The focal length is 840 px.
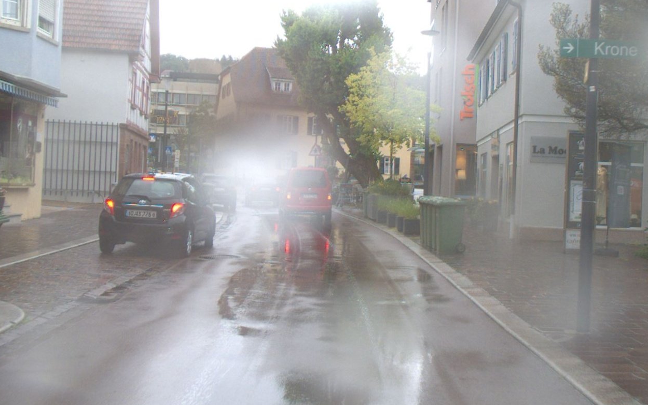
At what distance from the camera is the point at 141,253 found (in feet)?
51.1

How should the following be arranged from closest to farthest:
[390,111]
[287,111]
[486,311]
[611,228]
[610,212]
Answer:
[486,311] → [610,212] → [611,228] → [390,111] → [287,111]

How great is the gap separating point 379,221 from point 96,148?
12028mm

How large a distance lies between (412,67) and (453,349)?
76.4 ft

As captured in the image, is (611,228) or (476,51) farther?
(476,51)

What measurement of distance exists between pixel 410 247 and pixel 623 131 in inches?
208

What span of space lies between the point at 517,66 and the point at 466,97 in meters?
15.4

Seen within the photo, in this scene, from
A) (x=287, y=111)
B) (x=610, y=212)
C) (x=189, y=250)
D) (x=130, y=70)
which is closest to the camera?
(x=189, y=250)

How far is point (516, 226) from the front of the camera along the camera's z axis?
71.4 ft

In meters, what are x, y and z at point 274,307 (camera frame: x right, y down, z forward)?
(-0.57, 1.17, 9.83)

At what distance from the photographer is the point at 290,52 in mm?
38780

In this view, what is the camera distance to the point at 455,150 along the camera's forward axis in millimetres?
38025

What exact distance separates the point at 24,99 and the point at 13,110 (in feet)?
6.67

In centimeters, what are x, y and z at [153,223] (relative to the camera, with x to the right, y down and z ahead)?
(-310, 36, 1545)

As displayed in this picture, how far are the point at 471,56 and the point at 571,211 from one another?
50.1 feet

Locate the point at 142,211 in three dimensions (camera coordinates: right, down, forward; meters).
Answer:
(-3.32, 0.15, 15.46)

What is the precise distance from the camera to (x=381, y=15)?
130ft

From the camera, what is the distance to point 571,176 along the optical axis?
1804 centimetres

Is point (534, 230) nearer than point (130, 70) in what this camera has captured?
Yes

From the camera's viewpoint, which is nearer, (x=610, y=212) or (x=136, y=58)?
(x=610, y=212)

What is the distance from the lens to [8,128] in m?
22.7

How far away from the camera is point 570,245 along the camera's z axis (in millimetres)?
18239

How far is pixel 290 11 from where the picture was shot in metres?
39.4
